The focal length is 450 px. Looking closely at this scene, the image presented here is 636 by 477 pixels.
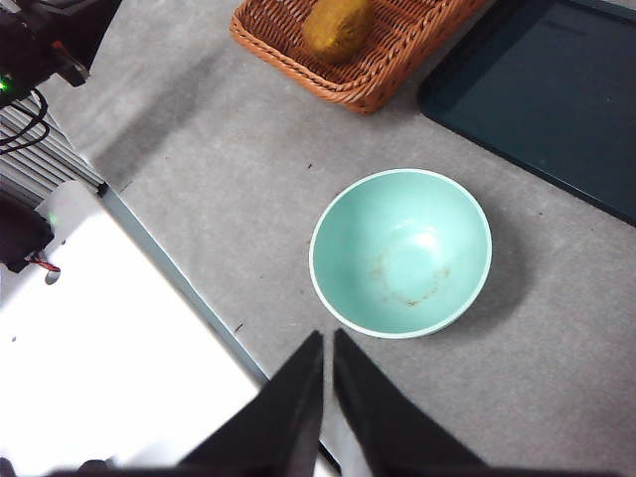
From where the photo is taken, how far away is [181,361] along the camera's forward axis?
0.376 metres

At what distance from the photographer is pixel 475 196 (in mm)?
352

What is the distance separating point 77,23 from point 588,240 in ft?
1.447

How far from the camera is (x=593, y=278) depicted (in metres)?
0.299

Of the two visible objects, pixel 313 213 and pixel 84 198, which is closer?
pixel 313 213

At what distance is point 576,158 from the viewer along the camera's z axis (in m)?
0.331

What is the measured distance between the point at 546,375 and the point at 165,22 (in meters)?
0.593

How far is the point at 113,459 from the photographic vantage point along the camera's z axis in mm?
358

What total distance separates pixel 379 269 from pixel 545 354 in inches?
4.99

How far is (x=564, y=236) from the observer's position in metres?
0.316

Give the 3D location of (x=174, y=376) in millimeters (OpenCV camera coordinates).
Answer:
(-125, 115, 372)

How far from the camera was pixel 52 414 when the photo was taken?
39.5 centimetres

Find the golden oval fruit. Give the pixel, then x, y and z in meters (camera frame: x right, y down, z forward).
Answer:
[339, 27], at (0.012, -0.191, 0.409)

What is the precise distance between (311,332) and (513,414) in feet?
0.491

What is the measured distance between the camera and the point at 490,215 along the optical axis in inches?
13.45

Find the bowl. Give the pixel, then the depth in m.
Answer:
(401,254), 0.347 m

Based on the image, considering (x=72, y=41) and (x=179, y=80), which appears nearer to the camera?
(x=72, y=41)

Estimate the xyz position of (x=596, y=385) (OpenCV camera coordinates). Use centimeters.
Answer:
(16.5, 9.0, 27.4)

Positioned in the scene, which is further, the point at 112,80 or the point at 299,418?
the point at 112,80
